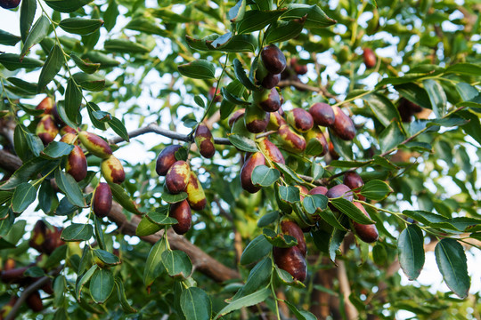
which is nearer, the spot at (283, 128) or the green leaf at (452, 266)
the green leaf at (452, 266)
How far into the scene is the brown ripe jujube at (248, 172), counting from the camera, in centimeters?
approximately 51.1 cm
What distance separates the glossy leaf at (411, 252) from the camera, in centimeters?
approximately 49.6 cm
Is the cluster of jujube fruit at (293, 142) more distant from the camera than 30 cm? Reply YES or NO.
YES
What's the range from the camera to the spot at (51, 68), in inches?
approximately 20.3 in
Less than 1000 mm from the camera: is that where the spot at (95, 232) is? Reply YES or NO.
YES
